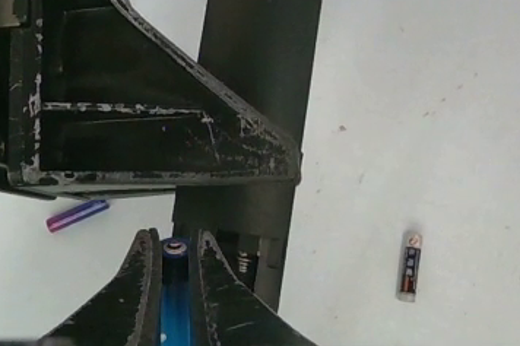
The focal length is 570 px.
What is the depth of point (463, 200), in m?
0.366
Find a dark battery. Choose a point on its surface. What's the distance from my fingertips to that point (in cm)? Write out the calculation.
Where the fingertips would meet: pixel (176, 245), depth ≈ 14.9 cm
Dark battery: pixel (414, 241), depth ≈ 35.4 cm
Forward = object depth - fingertip depth = 35.4 - 14.9 = 20.5 cm
Right of the fingertips ≈ 14.6 cm
Down from the fingertips ≈ 2.1 cm
Distance = sqrt(forward^2 + right^2 + down^2) = sqrt(20.5^2 + 14.6^2 + 2.1^2) = 25.3 cm
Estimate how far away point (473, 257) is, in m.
0.356
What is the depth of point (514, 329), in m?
0.342
